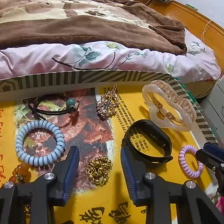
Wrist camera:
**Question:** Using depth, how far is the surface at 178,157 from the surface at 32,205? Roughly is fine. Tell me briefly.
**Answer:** Around 0.18 m.

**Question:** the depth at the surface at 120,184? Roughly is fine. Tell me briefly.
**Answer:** About 0.13 m.

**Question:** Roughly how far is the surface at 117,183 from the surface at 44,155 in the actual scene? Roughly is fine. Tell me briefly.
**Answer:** I'd say 0.08 m.

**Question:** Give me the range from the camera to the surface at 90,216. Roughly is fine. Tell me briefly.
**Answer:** Looks like 0.10 m.

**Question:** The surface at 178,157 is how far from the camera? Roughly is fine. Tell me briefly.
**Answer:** Estimated at 0.17 m.

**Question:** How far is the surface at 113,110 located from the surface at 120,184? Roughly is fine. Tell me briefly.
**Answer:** About 0.10 m apart.

